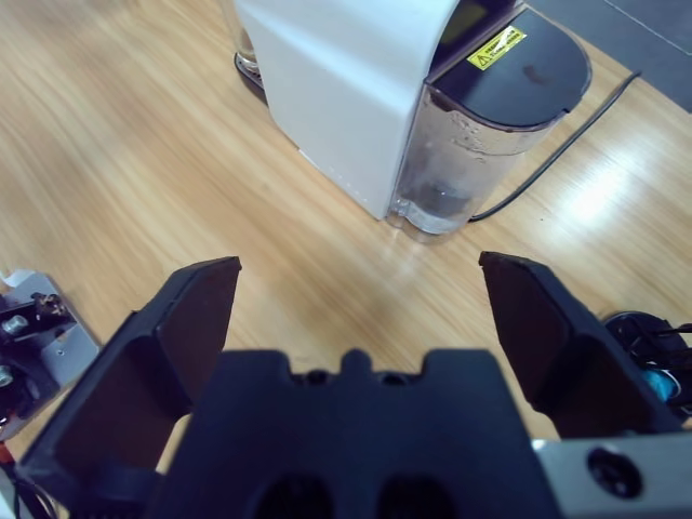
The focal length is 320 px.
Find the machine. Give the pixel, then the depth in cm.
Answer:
(334,76), 22.4 cm

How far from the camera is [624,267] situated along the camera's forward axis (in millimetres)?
336

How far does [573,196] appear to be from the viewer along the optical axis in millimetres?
361

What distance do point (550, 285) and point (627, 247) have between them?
35.5 cm

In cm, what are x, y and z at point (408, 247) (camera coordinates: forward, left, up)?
(33.2, -5.5, 2.9)

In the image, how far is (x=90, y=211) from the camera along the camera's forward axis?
12.83 inches

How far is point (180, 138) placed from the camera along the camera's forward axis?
14.10 inches

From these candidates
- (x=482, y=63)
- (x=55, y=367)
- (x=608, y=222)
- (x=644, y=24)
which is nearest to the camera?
(x=482, y=63)

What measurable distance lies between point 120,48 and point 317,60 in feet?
1.143

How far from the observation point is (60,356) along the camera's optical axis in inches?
10.91

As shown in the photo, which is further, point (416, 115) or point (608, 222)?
point (608, 222)

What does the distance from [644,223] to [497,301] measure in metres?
0.375

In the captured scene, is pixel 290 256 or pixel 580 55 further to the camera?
pixel 290 256

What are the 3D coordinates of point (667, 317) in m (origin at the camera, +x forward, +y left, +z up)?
(0.321, -0.321, -0.044)

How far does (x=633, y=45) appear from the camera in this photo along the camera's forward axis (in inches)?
59.46

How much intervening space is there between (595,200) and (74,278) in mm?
550

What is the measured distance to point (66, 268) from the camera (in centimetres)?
30.6

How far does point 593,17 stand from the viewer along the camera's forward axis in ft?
5.107
